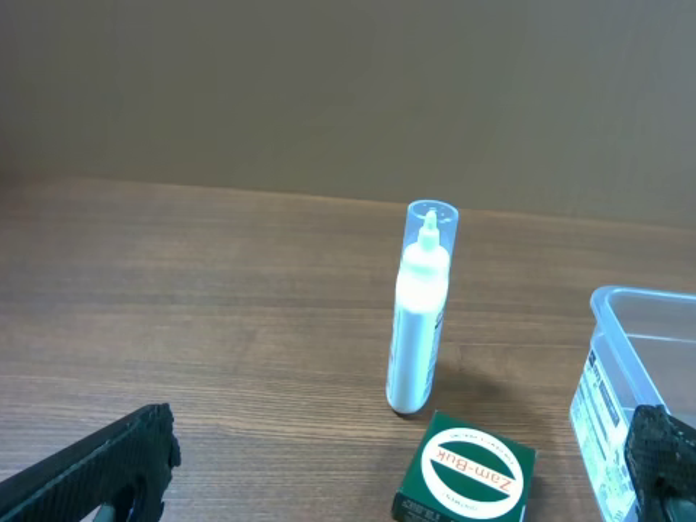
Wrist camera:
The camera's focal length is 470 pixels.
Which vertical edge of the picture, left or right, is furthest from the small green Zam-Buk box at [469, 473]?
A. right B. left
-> B.
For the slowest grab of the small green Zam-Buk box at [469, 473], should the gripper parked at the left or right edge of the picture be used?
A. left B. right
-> A.
